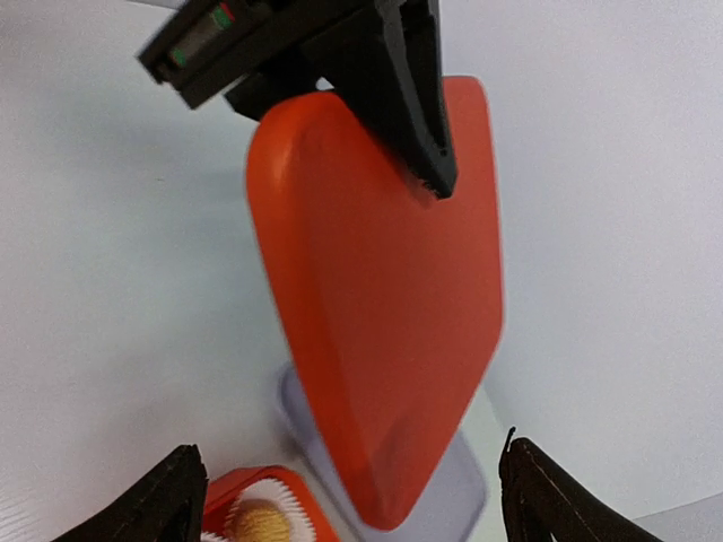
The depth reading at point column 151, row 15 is 43 centimeters.
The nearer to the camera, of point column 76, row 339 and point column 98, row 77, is point column 76, row 339.
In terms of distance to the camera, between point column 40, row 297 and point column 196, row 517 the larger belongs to point column 40, row 297.
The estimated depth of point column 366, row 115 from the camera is 10 centimeters.
